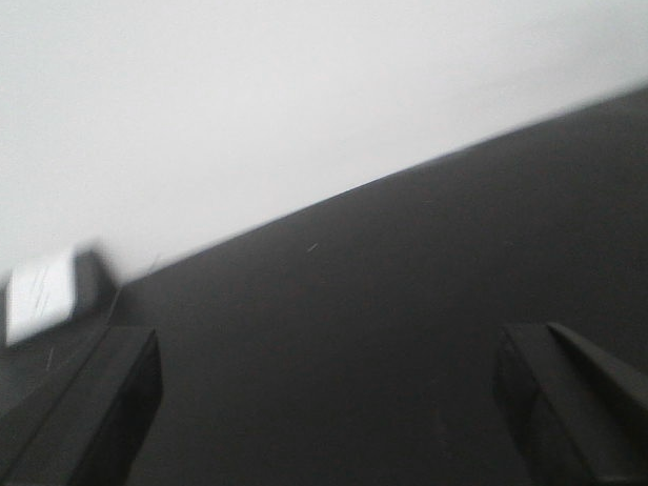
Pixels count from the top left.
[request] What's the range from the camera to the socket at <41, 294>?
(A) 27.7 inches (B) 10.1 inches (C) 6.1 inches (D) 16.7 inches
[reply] A
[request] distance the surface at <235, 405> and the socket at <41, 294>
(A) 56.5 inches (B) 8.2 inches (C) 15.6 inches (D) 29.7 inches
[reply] C
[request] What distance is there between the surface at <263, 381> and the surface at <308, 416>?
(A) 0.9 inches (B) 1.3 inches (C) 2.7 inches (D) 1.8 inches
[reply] C
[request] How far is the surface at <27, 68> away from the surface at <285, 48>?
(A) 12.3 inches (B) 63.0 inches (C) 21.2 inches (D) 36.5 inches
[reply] A
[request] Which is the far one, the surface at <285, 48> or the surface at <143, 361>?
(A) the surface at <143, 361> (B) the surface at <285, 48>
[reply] B
